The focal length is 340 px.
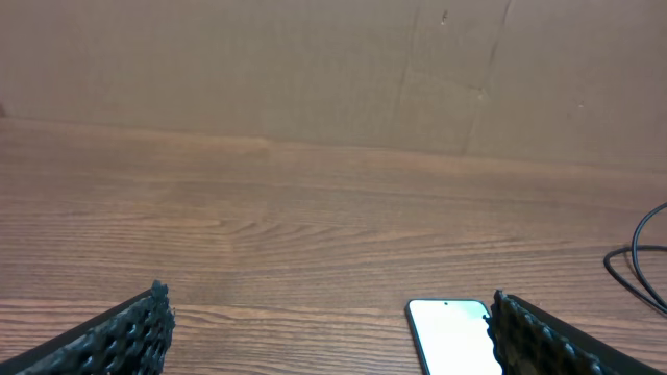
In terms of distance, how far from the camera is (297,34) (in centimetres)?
54.0

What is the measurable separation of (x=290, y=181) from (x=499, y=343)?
41.6 cm

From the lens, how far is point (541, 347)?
75mm

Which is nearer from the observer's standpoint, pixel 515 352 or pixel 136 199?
pixel 515 352

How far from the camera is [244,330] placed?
0.900ft

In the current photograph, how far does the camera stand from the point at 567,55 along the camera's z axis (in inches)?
22.60

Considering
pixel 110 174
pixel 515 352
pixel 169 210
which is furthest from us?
pixel 110 174

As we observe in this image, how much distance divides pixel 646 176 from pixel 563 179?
203mm

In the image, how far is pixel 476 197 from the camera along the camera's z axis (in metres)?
0.509

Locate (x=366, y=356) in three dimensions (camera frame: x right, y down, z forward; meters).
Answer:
(0.025, 0.133, 0.266)

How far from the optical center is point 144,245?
1.134 ft

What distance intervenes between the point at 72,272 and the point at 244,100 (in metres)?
0.371

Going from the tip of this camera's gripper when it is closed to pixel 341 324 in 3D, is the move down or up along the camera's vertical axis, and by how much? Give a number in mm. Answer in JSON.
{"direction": "down", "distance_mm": 83}

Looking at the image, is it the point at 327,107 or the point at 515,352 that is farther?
the point at 327,107

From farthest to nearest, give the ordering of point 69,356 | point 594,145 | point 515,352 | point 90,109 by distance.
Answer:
point 594,145 → point 90,109 → point 515,352 → point 69,356

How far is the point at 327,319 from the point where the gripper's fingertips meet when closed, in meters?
0.213

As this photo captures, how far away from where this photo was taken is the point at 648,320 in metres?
0.331

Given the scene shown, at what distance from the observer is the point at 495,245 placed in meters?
0.410

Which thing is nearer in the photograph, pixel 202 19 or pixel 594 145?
pixel 202 19

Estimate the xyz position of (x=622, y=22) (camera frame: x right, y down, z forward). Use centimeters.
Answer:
(47.4, -27.3, 55.2)

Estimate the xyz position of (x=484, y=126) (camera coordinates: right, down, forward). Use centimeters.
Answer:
(27.8, -11.5, 62.8)

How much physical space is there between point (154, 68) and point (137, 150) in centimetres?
14.3

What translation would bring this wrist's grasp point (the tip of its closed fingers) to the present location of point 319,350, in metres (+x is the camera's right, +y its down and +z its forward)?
(-0.011, 0.095, 0.172)

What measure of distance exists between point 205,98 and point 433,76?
39.2 centimetres

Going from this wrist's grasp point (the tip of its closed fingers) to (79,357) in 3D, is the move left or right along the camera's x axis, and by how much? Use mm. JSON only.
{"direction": "left", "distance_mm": 47}

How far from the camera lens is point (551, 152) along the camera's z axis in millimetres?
661

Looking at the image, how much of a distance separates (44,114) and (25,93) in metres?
0.039
